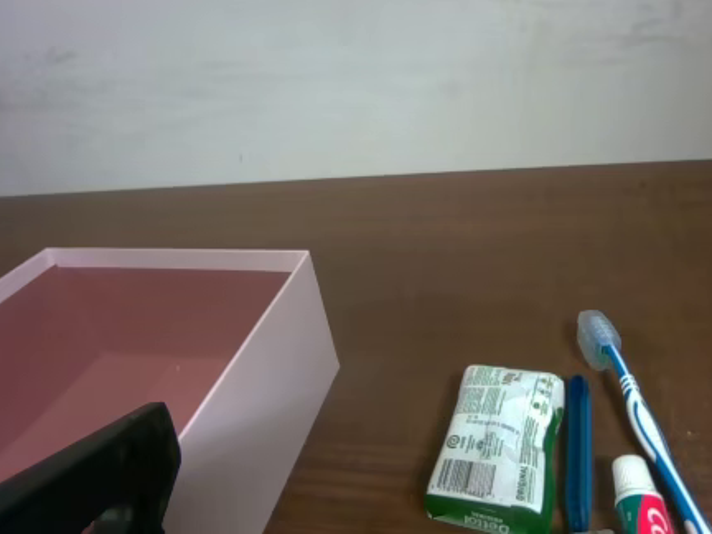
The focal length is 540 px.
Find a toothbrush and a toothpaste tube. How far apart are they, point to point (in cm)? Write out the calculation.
Toothbrush: at (595, 335), depth ~ 32.8 cm
Toothpaste tube: at (640, 501), depth ~ 22.9 cm
Offset across the image ~ 5.5 cm
Depth offset = 32.8 - 22.9 = 9.9 cm
Total distance = sqrt(offset across the image**2 + depth offset**2) = sqrt(5.5**2 + 9.9**2) = 11.3 cm
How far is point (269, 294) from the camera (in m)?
0.336
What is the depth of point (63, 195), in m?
0.714
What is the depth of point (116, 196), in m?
0.685
